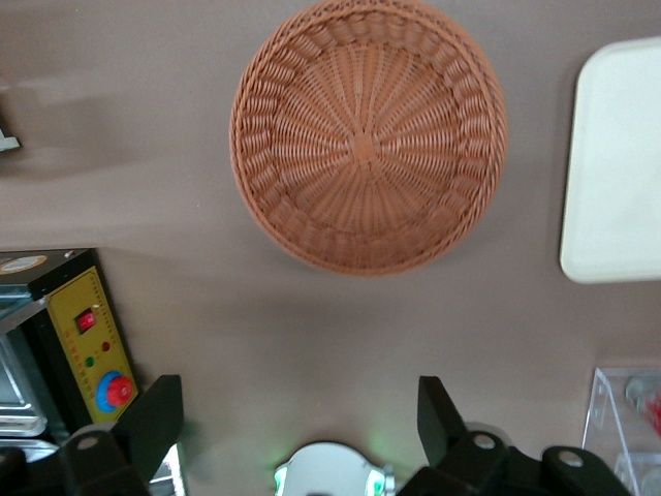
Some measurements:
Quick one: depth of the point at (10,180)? ~54.9 centimetres
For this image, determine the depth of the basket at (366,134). ~45.7 centimetres
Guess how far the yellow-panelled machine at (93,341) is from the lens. ~55.8 centimetres
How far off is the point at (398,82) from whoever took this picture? ~43.3 centimetres
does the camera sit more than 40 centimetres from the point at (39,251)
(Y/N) Y
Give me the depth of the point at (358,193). ~48.6 centimetres
